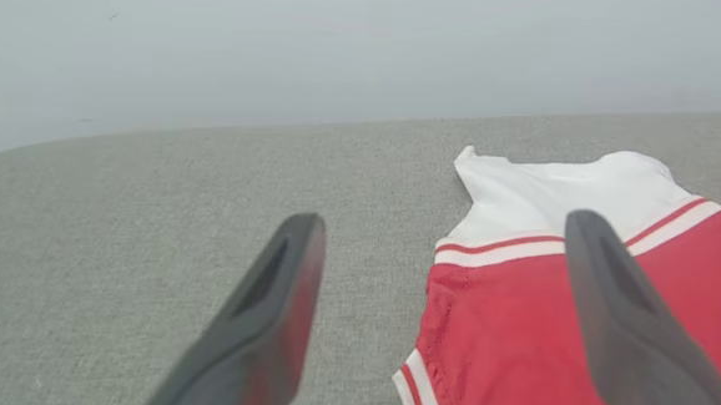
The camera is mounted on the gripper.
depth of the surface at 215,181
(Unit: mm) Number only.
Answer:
422
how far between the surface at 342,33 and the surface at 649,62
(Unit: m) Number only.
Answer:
0.32
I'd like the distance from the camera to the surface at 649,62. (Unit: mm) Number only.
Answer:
593
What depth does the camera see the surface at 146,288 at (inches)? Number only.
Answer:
13
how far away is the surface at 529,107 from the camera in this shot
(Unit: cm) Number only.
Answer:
63
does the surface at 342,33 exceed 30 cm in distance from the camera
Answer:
yes
